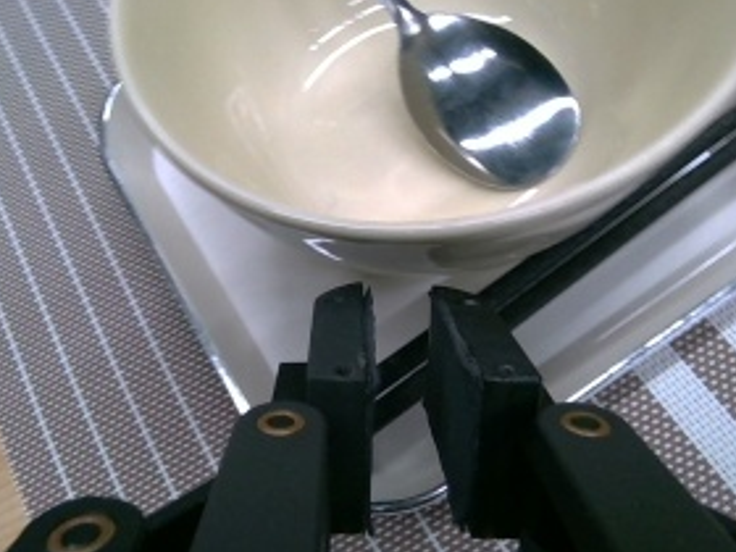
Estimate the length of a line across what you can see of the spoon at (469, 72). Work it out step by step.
Physical size: about 3.0 cm
Opposite edges: (418, 124), (509, 33)
Apparent size = sqrt((509 - 418)^2 + (124 - 33)^2) = 129 px
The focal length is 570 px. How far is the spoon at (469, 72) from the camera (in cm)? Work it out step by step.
Depth = focal length * physical size / apparent size = 570 * 3.0 / 129 = 13.3 cm
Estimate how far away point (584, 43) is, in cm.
14.2
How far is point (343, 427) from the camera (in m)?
0.076
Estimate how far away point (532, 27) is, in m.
0.151
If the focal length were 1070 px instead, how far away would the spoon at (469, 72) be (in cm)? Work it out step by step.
Depth = focal length * physical size / apparent size = 1070 * 3.0 / 129 = 24.9 cm
